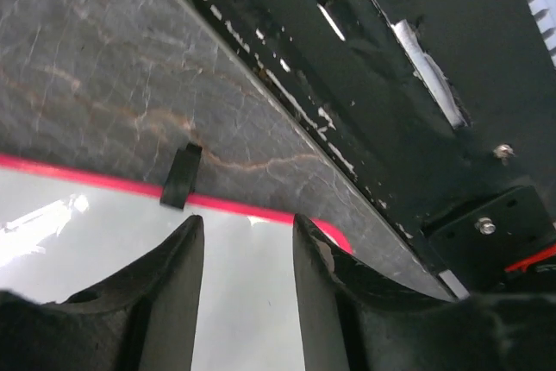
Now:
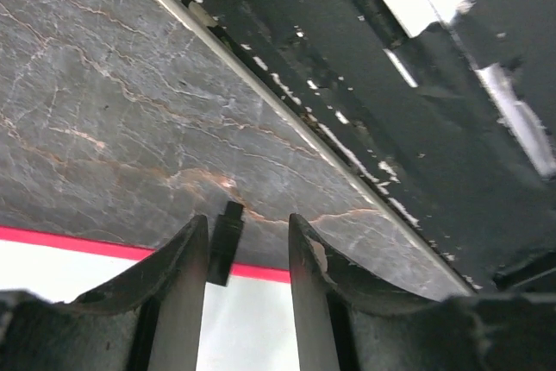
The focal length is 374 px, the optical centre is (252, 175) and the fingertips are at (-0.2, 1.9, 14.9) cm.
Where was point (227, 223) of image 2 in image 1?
[186, 168]
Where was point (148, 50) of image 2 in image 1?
out of view
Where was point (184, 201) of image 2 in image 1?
[149, 142]
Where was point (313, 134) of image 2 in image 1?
[260, 81]
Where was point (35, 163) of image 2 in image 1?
[15, 100]
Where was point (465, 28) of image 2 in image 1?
out of view
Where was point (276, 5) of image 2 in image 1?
out of view
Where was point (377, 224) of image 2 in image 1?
[319, 170]
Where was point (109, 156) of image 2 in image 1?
[83, 95]
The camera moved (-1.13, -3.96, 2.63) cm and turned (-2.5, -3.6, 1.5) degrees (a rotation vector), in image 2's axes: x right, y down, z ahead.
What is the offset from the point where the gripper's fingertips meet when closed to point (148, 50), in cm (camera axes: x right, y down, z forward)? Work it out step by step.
Match in image 1: out of view, so can't triangulate
Estimated depth ≈ 14.3 cm
Right of the camera = (x - centre x) * depth / focal length = (148 - 252) * 14.3 / 374 = -4.0 cm
Down from the camera = (y - centre y) * depth / focal length = (50 - 175) * 14.3 / 374 = -4.8 cm
From the fingertips = (right, down, depth) - fingertips = (-4.0, -4.8, 14.3) - (-0.2, 1.9, 14.9) = (-3.8, -6.7, -0.6) cm
Between the fingers? no
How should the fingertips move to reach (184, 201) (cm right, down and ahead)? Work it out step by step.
Match in image 1: (149, 142)
Lens distortion: small
Without the rotation = (149, 142) rotated by (2.5, 3.6, -1.5) degrees = (172, 128)
Disparity in y = 128 - 201 = -73 px
Pixels from centre = 128 - 175 = -47 px
Depth = (focal length * move down - pixels from centre * move ahead) / disparity = (374 * (-3.96) - (-47) * 2.63) / (-73) = (-1481.04 - (-123.61)) / (-73) = -1357.43 / (-73) = 18.6 cm
Right of the camera = (x - centre x) * depth / focal length = (184 - 252) * 18.6 / 374 = -3.4 cm
Down from the camera = (y - centre y) * depth / focal length = (201 - 175) * 18.6 / 374 = 1.3 cm
From the fingertips = (right, down, depth) - fingertips = (-3.4, 1.3, 18.6) - (-0.2, 1.9, 14.9) = (-3.2, -0.6, 3.7) cm
Between the fingers? no
